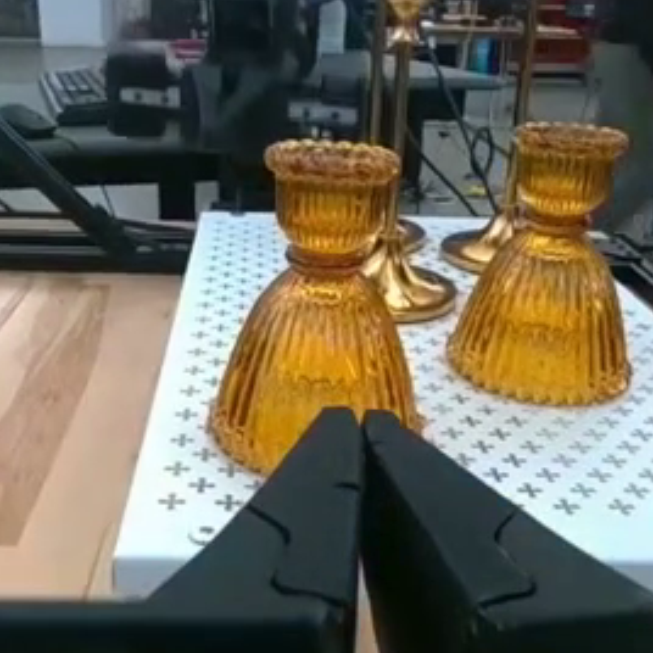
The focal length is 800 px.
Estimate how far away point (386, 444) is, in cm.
8.9
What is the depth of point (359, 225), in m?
0.22
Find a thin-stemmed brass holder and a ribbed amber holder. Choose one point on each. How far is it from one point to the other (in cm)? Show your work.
Thin-stemmed brass holder: at (415, 291), depth ≈ 35.7 cm
Ribbed amber holder: at (534, 349), depth ≈ 27.0 cm
Difference across the image ≈ 3.4 cm
Depth difference = 35.7 − 27.0 = 8.7 cm
Distance = √(difference across the image² + depth difference²) = √(3.4² + 8.7²) = 9.3 cm
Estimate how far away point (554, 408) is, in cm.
27.7
